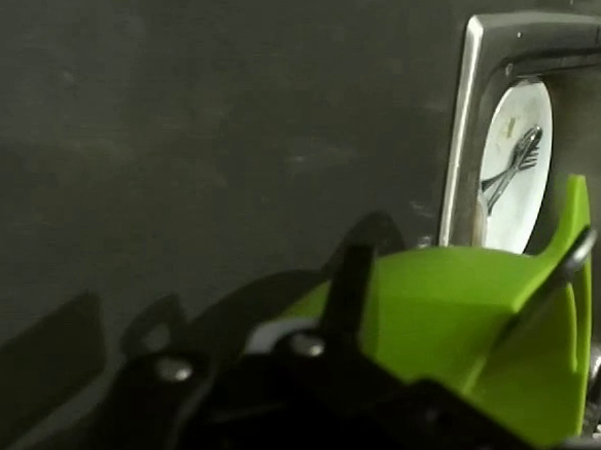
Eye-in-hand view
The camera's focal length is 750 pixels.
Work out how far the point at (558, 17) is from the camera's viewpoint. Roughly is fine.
430 mm.
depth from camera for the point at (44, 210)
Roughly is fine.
178 mm.
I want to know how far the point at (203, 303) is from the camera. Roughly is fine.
229 mm.
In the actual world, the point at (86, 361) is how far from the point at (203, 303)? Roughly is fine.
40 mm.
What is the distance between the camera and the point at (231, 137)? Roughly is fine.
220 mm.
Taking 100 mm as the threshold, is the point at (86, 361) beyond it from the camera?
Yes.
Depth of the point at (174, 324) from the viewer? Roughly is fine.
221 mm.
